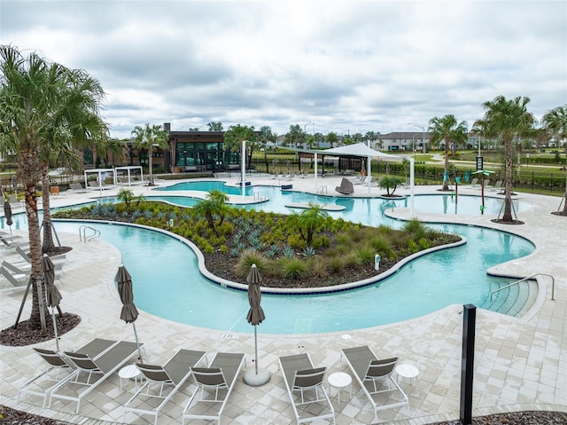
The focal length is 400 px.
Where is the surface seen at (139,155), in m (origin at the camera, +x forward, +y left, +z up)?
(51.97, 18.49, 7.28)

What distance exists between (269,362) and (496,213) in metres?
20.6

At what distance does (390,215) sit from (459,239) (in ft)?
19.5

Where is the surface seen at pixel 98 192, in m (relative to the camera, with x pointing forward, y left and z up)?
(34.31, 15.66, 1.73)

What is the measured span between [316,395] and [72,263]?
1108cm

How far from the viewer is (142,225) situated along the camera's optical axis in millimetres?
20734

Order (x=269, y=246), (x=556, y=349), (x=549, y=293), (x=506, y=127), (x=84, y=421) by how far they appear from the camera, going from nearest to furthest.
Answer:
(x=84, y=421) < (x=556, y=349) < (x=549, y=293) < (x=269, y=246) < (x=506, y=127)

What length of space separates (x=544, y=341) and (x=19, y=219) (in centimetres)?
2606

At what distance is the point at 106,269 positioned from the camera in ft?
44.6

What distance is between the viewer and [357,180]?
1572 inches

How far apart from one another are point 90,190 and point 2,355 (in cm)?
3006

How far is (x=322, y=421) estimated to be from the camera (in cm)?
602

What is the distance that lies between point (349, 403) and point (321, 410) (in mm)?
505

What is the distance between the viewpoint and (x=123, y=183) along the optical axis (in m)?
41.5

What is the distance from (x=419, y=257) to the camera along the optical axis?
15.2 m

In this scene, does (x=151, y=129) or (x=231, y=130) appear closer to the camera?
(x=151, y=129)

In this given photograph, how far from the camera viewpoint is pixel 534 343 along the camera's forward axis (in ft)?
27.0

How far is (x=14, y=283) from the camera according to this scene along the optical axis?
440 inches

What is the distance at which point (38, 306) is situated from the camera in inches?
354

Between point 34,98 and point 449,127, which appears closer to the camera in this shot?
point 34,98

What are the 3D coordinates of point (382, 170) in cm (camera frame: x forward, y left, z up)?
(5169, -1262, 532)

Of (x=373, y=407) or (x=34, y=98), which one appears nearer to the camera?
(x=373, y=407)

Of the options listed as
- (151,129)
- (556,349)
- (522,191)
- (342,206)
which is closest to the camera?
(556,349)
